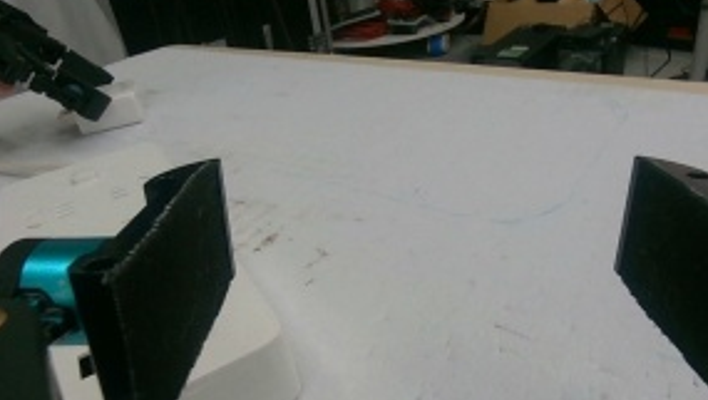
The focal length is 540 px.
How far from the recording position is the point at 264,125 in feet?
1.38

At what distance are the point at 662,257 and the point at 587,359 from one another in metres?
0.10

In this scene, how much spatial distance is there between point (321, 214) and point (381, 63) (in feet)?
0.89

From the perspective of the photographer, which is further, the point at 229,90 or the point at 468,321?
the point at 229,90

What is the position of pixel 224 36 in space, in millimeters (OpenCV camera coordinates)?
(-520, -663, 2241)

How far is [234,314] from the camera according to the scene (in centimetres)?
17.9

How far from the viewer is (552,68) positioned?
169.8 centimetres

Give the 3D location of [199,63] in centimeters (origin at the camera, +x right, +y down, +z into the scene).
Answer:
(-17.3, -15.4, 62.4)

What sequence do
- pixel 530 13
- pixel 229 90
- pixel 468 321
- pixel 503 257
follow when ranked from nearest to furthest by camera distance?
pixel 468 321 < pixel 503 257 < pixel 229 90 < pixel 530 13

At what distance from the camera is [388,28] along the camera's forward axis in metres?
3.26

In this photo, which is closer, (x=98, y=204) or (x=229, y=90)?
(x=98, y=204)

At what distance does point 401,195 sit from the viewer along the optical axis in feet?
0.96

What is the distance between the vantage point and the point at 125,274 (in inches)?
2.81

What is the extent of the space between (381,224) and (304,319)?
7.2 cm

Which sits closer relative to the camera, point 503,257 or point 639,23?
point 503,257

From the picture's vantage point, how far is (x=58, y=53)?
1.518 ft

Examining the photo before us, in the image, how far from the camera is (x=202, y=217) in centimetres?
9.8

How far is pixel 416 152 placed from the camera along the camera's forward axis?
33.7 centimetres

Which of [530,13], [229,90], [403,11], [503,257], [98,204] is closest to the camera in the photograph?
[503,257]

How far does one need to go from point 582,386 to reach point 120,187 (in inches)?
9.22

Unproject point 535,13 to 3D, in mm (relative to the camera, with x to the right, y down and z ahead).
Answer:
(795, -815, 2348)

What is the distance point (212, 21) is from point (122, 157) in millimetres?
2033

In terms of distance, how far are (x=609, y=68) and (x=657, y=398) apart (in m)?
1.76
